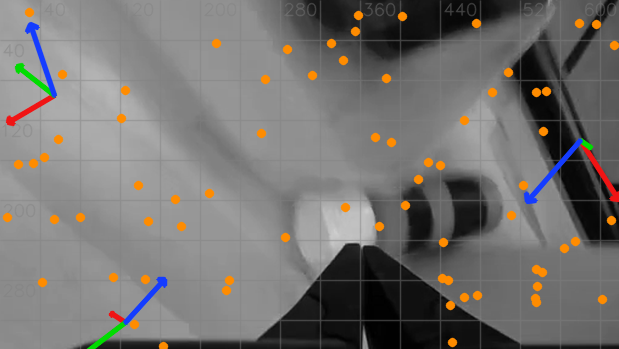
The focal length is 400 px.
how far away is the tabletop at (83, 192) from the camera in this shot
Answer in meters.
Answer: approximately 0.128 meters
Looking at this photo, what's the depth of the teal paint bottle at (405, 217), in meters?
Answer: approximately 0.168 meters
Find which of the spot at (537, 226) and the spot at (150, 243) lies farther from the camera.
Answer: the spot at (537, 226)
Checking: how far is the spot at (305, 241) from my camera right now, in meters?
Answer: approximately 0.165 meters
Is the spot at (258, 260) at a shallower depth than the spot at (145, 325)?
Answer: no
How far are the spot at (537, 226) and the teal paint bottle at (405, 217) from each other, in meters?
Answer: approximately 0.154 meters
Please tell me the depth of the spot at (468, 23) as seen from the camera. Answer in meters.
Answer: approximately 0.142 meters
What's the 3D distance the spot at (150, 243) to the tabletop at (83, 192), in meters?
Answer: approximately 0.027 meters
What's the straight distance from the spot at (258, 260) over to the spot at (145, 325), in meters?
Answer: approximately 0.046 meters
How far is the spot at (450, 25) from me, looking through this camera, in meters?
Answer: approximately 0.147 meters
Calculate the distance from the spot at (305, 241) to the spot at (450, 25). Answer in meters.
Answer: approximately 0.101 meters
